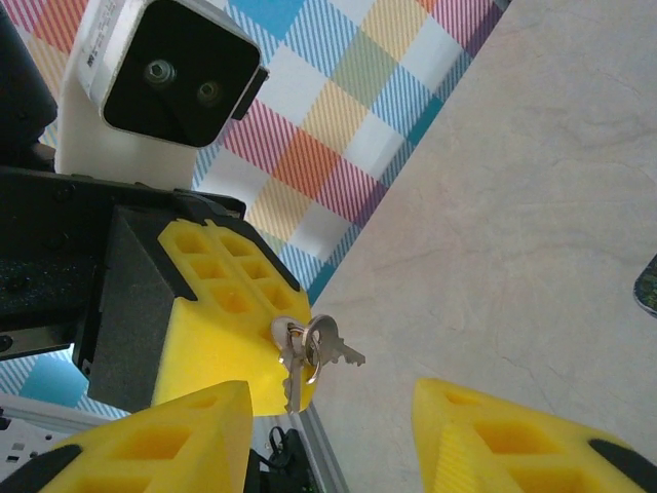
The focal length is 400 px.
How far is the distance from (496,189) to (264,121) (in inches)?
14.01

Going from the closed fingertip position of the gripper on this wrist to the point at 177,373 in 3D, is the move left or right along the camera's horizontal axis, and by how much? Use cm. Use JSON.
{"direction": "left", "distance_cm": 3.9}

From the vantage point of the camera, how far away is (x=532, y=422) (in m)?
0.07

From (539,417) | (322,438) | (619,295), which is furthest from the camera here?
(322,438)

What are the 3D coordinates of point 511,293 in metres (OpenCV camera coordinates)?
(0.183, 0.044, 0.391)

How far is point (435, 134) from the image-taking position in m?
0.62

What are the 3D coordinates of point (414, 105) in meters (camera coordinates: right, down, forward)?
(0.155, -0.245, 0.691)

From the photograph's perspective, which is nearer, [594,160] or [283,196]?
[594,160]

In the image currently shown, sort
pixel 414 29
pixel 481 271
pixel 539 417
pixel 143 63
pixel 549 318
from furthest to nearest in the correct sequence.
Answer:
1. pixel 414 29
2. pixel 481 271
3. pixel 549 318
4. pixel 143 63
5. pixel 539 417

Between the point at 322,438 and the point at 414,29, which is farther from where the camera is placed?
the point at 414,29

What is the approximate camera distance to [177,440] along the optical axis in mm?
72

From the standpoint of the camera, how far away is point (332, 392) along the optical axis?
551mm

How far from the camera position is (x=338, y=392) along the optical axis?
539 millimetres

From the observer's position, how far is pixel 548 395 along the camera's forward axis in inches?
12.70

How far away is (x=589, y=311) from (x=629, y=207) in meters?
0.10

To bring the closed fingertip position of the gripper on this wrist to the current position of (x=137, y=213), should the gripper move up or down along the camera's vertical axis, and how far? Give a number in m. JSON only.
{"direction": "up", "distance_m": 0.046}

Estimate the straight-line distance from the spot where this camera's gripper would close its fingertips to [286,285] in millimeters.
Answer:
50

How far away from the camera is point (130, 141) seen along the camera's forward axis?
13.9 centimetres

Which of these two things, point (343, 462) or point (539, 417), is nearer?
point (539, 417)

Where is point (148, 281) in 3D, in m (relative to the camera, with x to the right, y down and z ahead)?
(-0.047, 0.009, 0.107)

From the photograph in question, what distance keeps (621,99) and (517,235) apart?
0.16 meters

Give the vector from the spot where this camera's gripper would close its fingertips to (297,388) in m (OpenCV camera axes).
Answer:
(-0.008, 0.002, 0.012)

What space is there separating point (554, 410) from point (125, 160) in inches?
13.60

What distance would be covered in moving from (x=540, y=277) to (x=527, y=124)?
0.20m

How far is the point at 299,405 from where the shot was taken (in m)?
0.11

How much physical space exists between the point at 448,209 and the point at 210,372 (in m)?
0.47

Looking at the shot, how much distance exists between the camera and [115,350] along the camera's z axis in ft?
0.38
